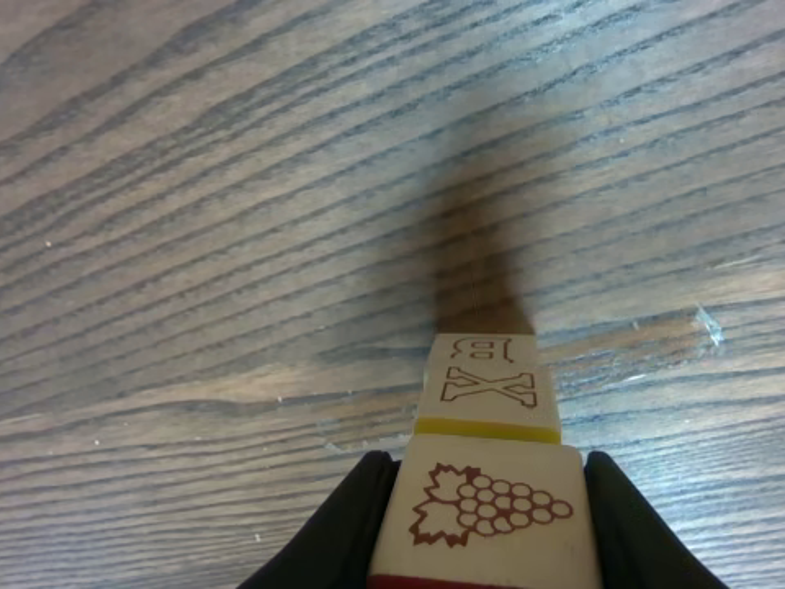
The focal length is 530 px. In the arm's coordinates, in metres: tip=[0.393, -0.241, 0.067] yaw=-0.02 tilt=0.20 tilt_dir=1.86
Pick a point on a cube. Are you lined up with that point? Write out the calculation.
Cube: at (488, 517)
Spot straight below the gripper: (471, 456)
Offset right in the picture ≈ 0.005 m
Offset up in the picture ≈ 0.006 m, ignoring height (the point only appears below the landing spot because of the viewpoint)
Picture right, in the arm's axes = (cos(yaw), sin(yaw)) = (cos(-0.02), sin(-0.02)) = (1.000, -0.020)
Picture up, in the arm's axes = (-sin(yaw), cos(yaw)) = (0.020, 1.000)
Move = offset right * picture right + offset up * picture up = 0.005 * (1.000, -0.020) + 0.006 * (0.020, 1.000) = (0.005, 0.006) m
Target = tip + move = (0.393, -0.241) + (0.005, 0.006) = (0.398, -0.235) m
Distance to move = sqrt(0.005^2 + 0.006^2) = 0.008 m
Lined up (within 0.02 m)? 0.008 < 0.02, so yes
